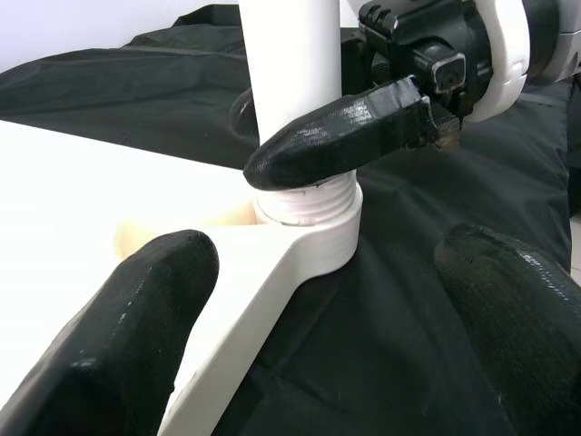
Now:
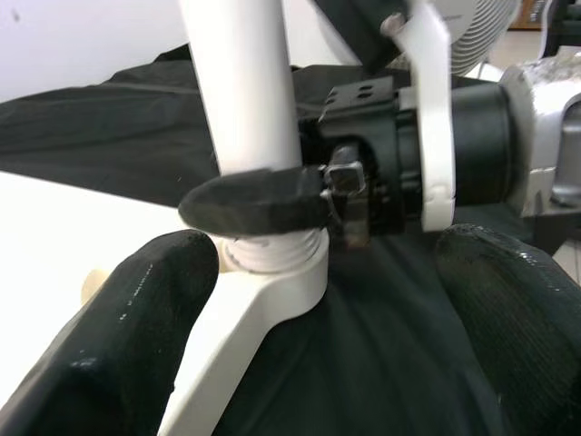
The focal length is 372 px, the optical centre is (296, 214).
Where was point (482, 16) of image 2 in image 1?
out of view
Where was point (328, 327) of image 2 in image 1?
[359, 280]
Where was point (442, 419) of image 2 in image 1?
[479, 369]
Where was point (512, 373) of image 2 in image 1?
on the gripper
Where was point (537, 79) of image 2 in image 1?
out of view
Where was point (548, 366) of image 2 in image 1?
on the gripper
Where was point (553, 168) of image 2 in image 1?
out of view
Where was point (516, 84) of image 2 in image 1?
out of view
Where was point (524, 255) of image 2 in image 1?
on the gripper
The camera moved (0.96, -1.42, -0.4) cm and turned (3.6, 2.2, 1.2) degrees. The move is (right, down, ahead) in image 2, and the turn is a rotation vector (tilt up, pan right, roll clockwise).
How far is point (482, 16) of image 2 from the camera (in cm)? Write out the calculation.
Match in image 1: out of view, so can't triangulate
Depth by eye ≈ 49.8 cm
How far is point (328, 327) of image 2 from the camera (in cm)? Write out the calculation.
Match in image 1: (359, 280)
Lens distortion: small
Corrected for the turn = (359, 280) rotated by (-3.6, -2.2, -1.2) degrees = (347, 303)
Shift in y = 303 - 327 = -24 px
Pixels from centre = 303 - 214 = 89 px
Depth = (focal length * move down - pixels from centre * move ahead) / shift = (372 * (-1.42) - 89 * (-0.4)) / (-24) = (-528.24 - (-35.6)) / (-24) = -492.64 / (-24) = 20.5 cm
